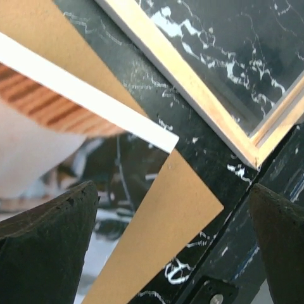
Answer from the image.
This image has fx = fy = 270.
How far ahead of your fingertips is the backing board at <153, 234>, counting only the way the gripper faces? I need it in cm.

The axial distance from the jaws to the backing board at <153, 234> is 3.1 centimetres.

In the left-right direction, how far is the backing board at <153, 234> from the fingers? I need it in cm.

The horizontal offset in the image from the tool tip to the backing board at <153, 234> is 2.1 centimetres left.

